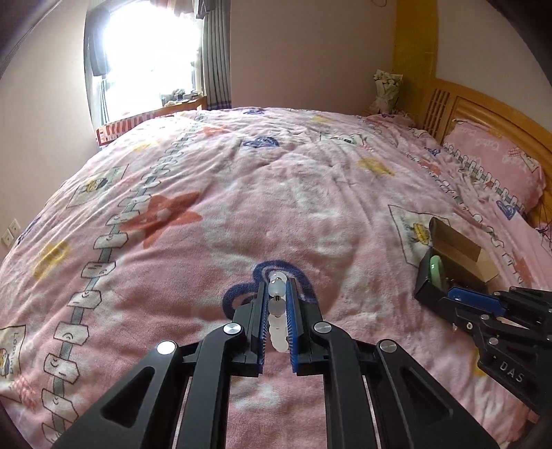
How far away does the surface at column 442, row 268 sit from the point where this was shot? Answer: About 25.5cm from the camera.
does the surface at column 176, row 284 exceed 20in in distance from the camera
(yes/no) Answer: No.
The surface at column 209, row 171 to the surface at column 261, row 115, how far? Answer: About 73.3cm.
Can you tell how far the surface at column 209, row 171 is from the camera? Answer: Its depth is about 49.3cm.
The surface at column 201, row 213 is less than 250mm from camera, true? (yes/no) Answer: No.
